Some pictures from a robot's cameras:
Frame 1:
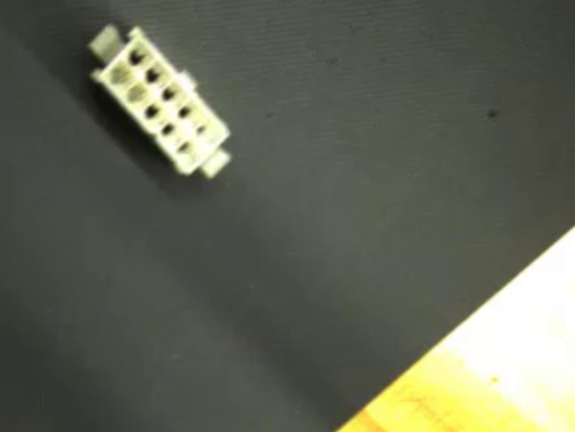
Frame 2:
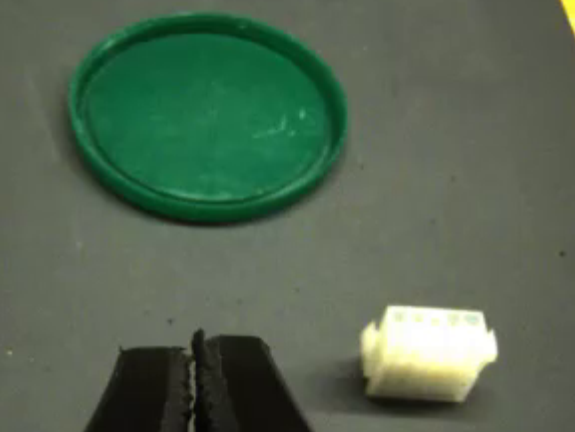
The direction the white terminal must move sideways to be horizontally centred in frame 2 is left.
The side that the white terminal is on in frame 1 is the left.
